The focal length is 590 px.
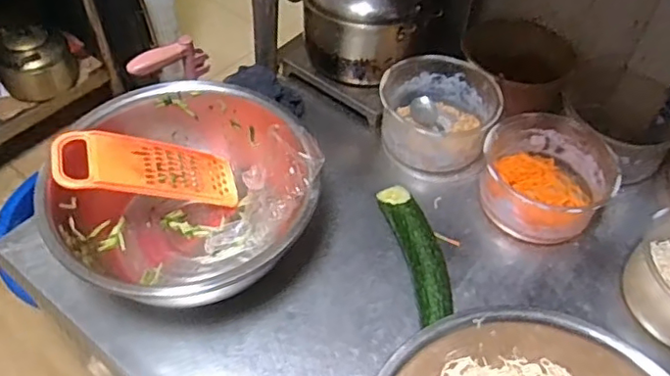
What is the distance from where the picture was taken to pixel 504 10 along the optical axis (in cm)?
103.6

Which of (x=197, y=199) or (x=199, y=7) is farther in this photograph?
(x=199, y=7)

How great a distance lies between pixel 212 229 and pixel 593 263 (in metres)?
0.519

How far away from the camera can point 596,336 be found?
608 millimetres

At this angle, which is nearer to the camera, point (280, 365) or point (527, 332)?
point (527, 332)

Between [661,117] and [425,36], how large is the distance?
1.264ft

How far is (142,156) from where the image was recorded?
2.571 ft

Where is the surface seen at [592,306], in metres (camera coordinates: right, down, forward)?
(0.330, 0.153, 0.764)

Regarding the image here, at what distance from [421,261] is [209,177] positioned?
32.1cm

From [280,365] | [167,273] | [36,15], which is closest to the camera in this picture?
[280,365]

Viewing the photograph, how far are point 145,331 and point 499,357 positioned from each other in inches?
16.29

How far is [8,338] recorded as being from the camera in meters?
1.557

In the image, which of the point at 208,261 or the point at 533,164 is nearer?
the point at 208,261

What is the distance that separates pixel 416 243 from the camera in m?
0.764

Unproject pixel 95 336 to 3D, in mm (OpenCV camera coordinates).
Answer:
(-285, 177, 708)

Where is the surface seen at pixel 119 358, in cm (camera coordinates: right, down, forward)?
(-25.3, 20.0, 69.8)

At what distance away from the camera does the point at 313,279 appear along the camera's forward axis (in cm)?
76.8

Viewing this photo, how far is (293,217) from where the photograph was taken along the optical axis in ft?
2.359

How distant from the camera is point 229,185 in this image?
33.75 inches

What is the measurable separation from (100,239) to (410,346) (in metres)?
0.443

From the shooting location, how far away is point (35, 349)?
1.535 m

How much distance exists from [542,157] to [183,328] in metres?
0.575

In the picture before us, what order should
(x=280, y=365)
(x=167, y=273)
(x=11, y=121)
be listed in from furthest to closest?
(x=11, y=121) > (x=167, y=273) > (x=280, y=365)
